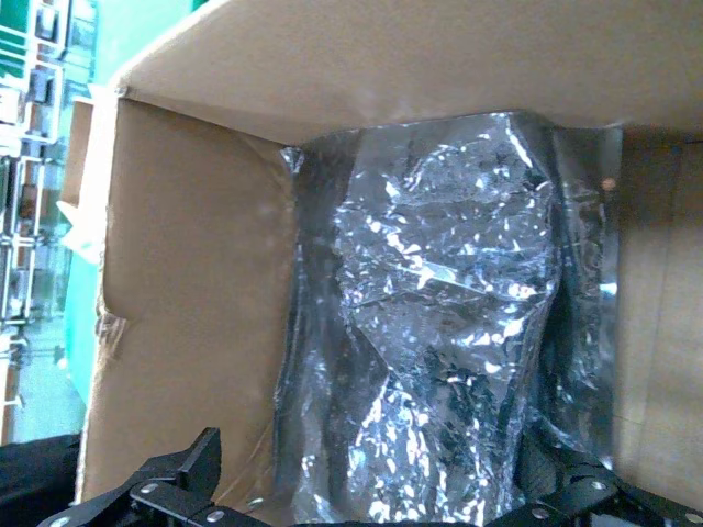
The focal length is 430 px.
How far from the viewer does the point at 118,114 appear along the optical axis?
0.629ft

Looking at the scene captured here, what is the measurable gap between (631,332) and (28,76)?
6.278 m

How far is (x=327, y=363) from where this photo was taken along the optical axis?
240 millimetres

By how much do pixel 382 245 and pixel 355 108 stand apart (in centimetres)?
6.3

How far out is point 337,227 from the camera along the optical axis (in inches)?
9.10

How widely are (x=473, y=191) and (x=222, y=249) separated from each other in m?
0.137

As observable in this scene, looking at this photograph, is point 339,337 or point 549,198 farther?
point 339,337

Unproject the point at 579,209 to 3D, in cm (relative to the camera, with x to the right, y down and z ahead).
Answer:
(8.9, -2.0, 16.5)

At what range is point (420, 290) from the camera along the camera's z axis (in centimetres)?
19.1

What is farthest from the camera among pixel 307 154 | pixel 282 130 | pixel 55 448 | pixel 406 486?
pixel 55 448

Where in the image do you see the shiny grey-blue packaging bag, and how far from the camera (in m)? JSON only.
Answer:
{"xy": [439, 331], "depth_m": 0.185}

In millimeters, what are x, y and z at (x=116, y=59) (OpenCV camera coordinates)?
(-474, -414, 873)

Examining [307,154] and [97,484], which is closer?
[97,484]

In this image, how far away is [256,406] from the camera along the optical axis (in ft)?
0.860

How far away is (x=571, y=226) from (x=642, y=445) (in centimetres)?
9.6

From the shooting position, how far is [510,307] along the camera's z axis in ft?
0.552

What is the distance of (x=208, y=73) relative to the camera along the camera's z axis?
161mm

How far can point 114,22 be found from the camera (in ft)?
2.971
